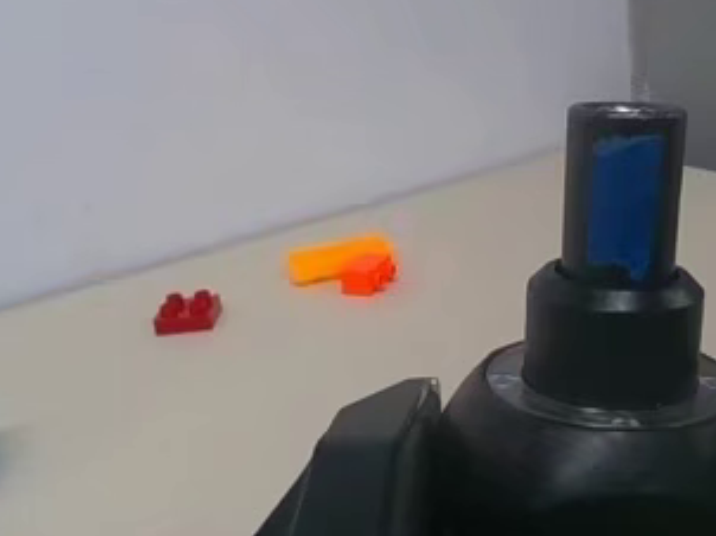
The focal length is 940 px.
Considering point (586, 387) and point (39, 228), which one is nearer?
point (586, 387)

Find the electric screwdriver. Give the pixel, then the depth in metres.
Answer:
[608,532], 0.075 metres

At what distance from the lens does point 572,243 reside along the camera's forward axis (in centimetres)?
8.1

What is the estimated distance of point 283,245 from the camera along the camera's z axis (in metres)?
0.678

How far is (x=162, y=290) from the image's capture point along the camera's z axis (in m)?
0.623

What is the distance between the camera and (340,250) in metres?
0.600

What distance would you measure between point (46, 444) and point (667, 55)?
2.011 ft

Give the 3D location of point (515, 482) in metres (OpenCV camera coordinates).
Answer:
(0.013, 0.018, 0.079)

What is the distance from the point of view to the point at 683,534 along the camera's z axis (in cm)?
7.4

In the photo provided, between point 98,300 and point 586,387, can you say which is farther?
point 98,300

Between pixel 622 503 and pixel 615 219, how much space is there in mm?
24

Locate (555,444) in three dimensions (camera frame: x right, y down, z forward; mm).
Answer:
(17, 15, 78)

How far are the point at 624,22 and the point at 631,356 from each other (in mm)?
820

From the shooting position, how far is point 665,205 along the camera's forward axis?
7.7 cm

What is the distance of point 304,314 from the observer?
547 mm

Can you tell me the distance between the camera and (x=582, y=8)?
2.652 ft
